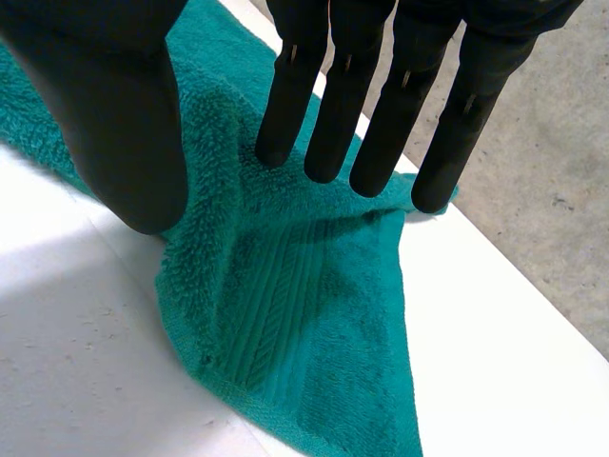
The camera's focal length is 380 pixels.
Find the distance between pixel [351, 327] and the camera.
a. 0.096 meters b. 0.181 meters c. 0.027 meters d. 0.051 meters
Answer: b.
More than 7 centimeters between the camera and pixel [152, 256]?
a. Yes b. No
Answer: a.
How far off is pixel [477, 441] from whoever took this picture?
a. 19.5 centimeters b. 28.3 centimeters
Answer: a.
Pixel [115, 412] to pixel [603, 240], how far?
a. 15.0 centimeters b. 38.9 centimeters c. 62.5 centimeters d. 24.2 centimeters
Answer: c.
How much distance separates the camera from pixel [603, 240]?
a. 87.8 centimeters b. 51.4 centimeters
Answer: b.
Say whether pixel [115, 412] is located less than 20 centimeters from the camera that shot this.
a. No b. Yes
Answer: b.
